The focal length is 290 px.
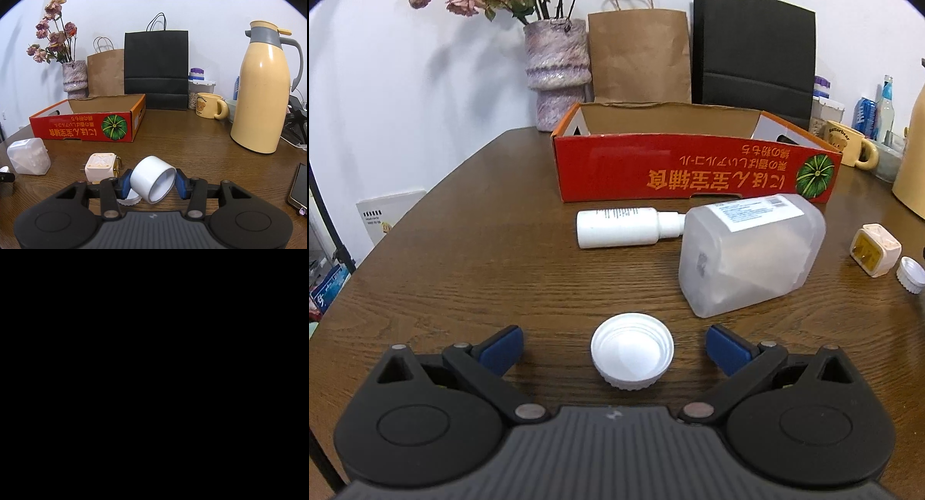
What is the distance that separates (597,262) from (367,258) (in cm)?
25.9

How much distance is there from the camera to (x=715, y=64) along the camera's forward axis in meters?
0.434

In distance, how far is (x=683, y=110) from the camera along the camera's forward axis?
42.8 cm

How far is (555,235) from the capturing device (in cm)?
24.2

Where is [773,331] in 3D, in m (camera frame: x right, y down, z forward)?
(0.098, 0.047, 0.155)

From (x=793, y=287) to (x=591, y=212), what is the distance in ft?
0.513

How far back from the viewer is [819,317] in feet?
0.521

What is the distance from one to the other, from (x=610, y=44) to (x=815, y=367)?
2.041 feet

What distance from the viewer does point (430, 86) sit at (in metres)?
0.551

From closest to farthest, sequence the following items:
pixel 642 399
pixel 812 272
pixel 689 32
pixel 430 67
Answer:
pixel 642 399 < pixel 812 272 < pixel 689 32 < pixel 430 67

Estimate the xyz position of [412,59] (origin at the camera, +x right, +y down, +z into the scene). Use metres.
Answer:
(-0.556, -0.539, 0.491)

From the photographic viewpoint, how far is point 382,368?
64mm

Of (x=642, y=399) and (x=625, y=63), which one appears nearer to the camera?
(x=642, y=399)

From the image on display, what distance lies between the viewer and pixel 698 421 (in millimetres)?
56

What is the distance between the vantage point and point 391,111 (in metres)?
0.578

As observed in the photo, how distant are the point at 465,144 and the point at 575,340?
728 mm

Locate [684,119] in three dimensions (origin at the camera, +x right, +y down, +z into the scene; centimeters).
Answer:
(11.7, -23.2, 43.7)

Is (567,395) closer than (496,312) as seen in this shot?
Yes

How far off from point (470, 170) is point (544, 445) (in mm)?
448

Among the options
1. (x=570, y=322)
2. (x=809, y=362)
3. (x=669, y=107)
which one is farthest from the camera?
(x=669, y=107)

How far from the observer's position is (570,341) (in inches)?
6.23

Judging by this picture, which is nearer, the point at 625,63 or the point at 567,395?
the point at 567,395

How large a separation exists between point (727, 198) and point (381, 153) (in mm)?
1000
